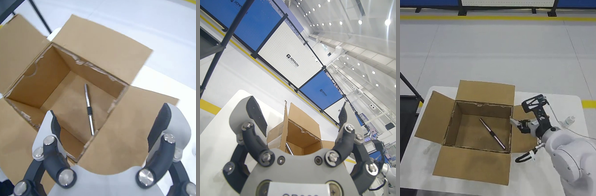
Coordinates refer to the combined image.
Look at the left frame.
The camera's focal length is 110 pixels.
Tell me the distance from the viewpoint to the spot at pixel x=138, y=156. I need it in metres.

The range from the camera to the spot at pixel x=138, y=156 is 0.186 metres.

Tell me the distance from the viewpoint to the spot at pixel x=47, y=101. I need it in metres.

The range from the camera to the spot at pixel x=47, y=101 is 0.487 metres.

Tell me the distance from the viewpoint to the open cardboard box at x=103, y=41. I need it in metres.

The range from the camera to the open cardboard box at x=103, y=41 is 0.323 metres.

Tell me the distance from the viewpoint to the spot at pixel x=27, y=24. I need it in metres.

The range from the camera to the spot at pixel x=27, y=24 is 0.344 metres.

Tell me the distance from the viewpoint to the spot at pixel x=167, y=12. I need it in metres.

The range from the camera to the spot at pixel x=167, y=12 is 1.313 metres.

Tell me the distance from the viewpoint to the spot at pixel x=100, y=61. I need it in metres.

The range from the camera to the spot at pixel x=100, y=61 is 0.310 metres.

